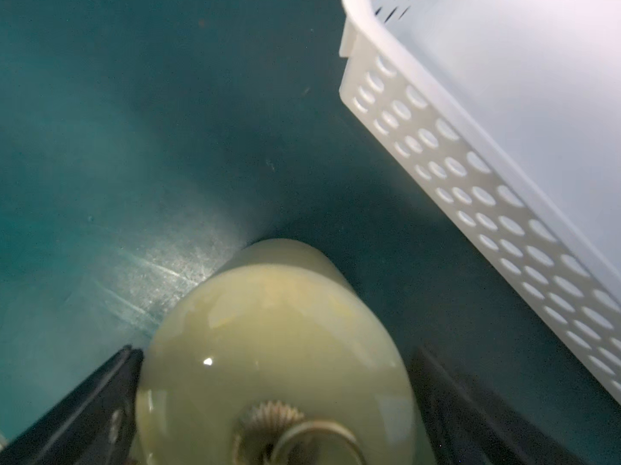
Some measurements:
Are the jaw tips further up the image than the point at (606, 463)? yes
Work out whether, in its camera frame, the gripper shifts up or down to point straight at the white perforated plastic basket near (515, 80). up
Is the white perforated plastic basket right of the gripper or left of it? right
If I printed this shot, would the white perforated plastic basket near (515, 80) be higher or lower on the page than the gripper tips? higher
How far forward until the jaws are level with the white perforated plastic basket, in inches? 4.4
